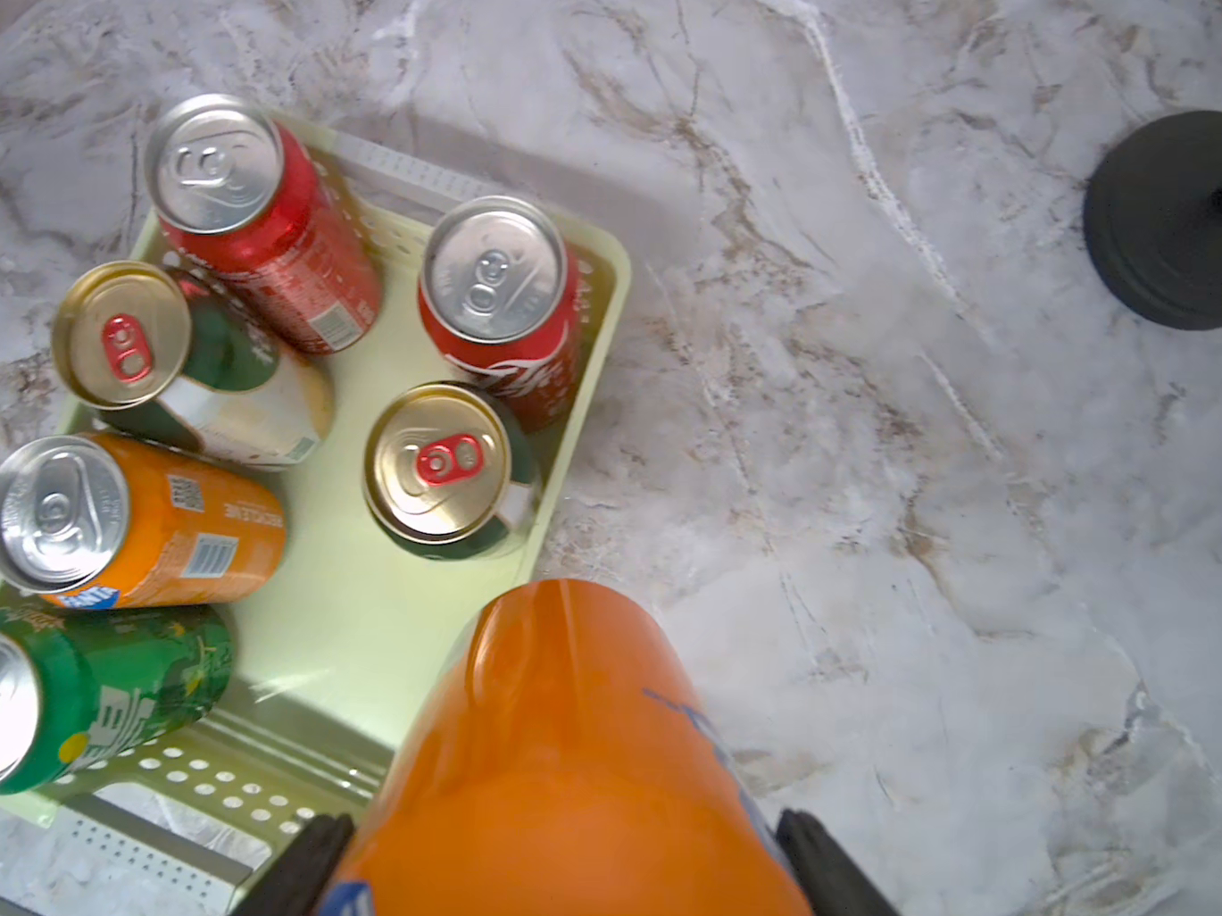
Would the red can located at column 248, row 214 be narrow enough for fingers opened to 3.3 inches? (Y/N)
Y

Is the dark green can located at column 34, row 691 to the left or right of the red can located at column 248, row 214 in the image?
left

Is the orange can located at column 117, row 523 down or up from the dark green can located at column 34, row 691, going by the image?
up

For reaching the red can located at column 248, row 214, does the dark green can located at column 34, row 691 go up or down in the picture?
up

